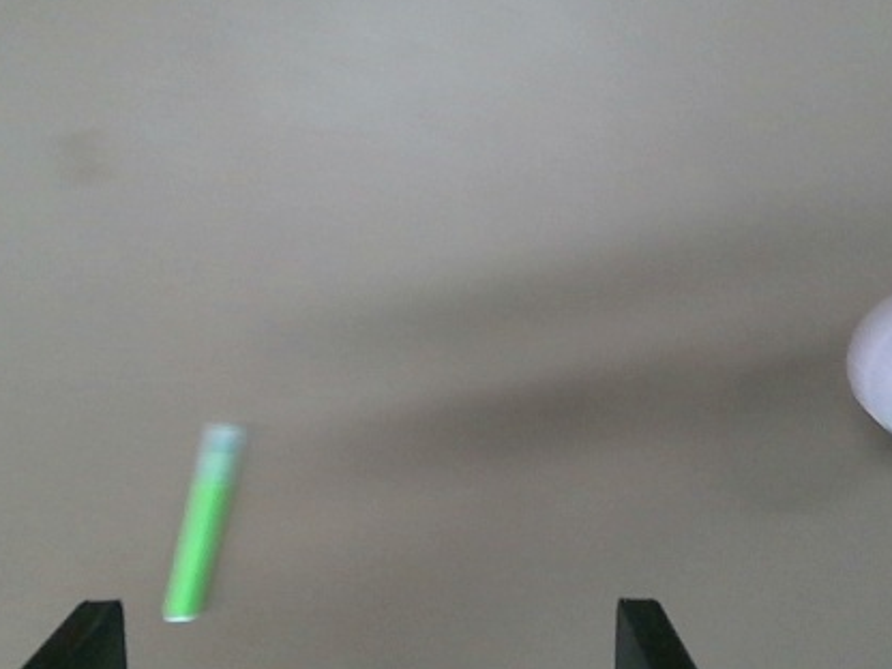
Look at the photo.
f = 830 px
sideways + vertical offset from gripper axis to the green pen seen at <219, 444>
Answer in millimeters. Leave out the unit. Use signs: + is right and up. (-114, -53)
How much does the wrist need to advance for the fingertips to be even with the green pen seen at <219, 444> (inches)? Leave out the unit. 13.2
